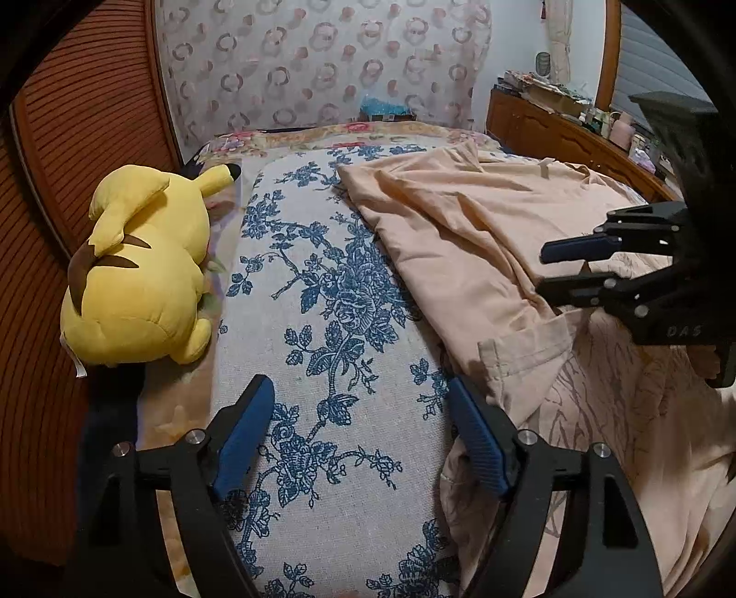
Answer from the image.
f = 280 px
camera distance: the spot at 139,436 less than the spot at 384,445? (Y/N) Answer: N.
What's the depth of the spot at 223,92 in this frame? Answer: 51.6 inches.
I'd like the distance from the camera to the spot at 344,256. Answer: 6.8 inches.
